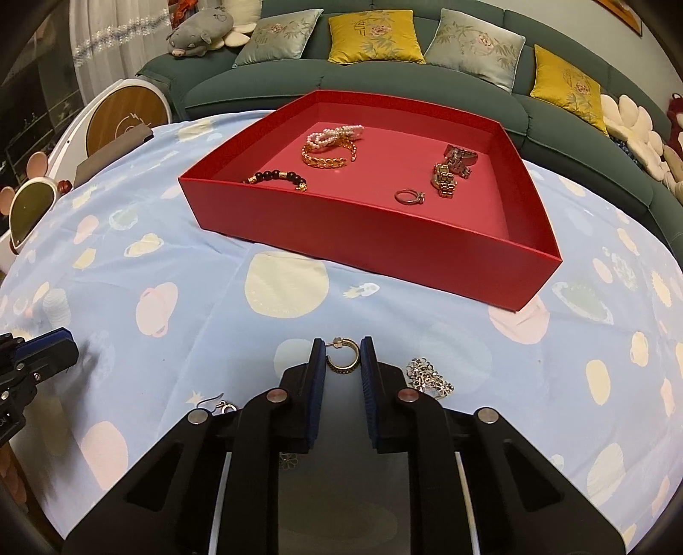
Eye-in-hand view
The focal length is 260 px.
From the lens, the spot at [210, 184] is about 5.6 in away.
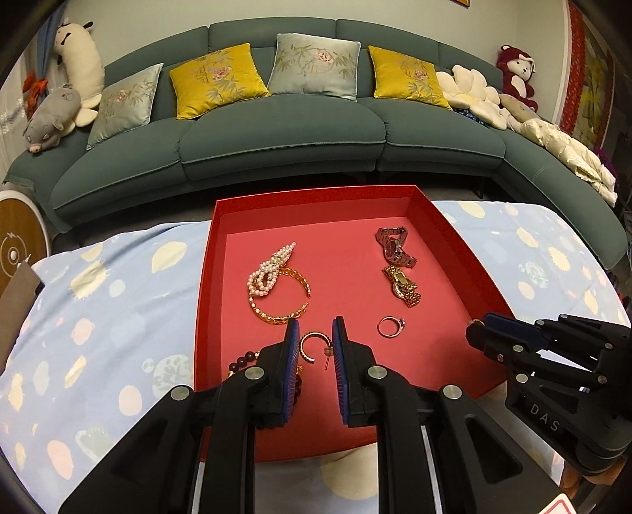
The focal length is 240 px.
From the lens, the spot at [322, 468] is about 4.9 in away.
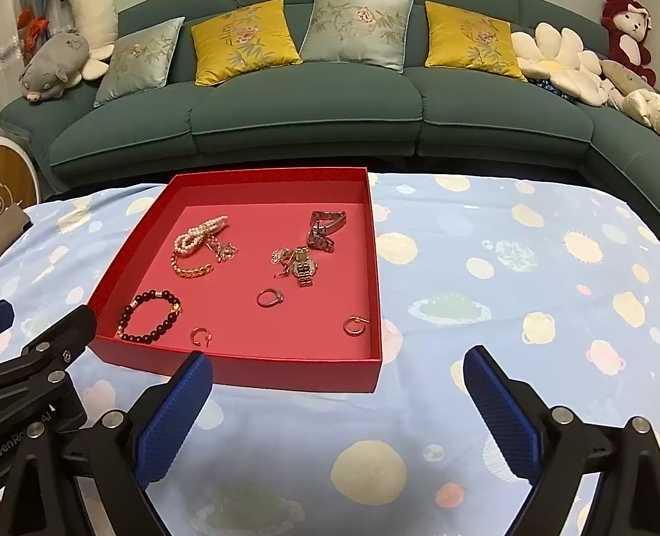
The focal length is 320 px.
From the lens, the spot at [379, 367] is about 7.4 in away.
